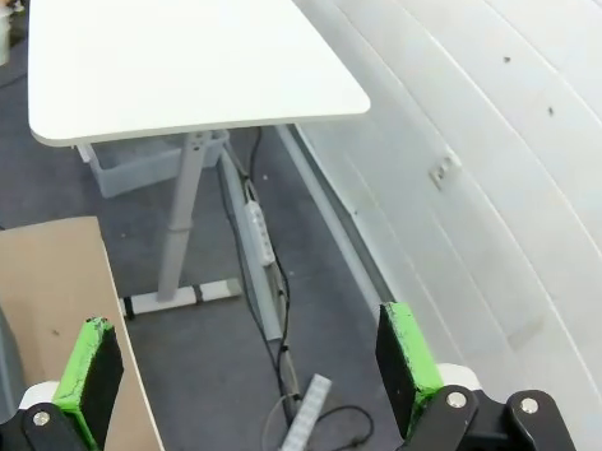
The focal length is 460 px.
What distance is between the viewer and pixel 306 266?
5.564ft

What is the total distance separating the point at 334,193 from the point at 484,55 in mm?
891

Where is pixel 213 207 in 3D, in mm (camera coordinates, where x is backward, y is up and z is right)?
(-1731, 69, -326)

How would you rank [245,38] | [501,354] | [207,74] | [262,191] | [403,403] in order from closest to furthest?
[403,403]
[207,74]
[245,38]
[501,354]
[262,191]

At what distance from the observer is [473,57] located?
1.15m

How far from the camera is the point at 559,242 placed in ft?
3.35

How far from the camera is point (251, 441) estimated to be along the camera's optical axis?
1268 mm

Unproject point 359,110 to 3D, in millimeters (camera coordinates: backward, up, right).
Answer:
(-821, 206, 106)

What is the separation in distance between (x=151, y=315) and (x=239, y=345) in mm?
294

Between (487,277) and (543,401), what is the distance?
1.25m

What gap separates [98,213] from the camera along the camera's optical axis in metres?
1.56

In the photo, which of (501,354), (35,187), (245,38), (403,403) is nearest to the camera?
(403,403)

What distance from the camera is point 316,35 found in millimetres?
940

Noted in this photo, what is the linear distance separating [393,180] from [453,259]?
34.7 cm

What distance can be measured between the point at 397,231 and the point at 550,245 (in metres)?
0.60

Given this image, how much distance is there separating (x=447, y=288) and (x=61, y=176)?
4.662ft

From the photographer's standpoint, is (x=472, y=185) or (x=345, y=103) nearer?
(x=345, y=103)

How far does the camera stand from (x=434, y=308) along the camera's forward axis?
146.8cm

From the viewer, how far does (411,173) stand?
146.3 cm

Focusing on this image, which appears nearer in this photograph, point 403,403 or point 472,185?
point 403,403

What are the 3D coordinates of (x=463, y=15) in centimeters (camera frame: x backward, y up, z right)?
(-113.4, 56.4, 45.1)

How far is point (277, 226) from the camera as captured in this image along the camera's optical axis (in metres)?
1.77
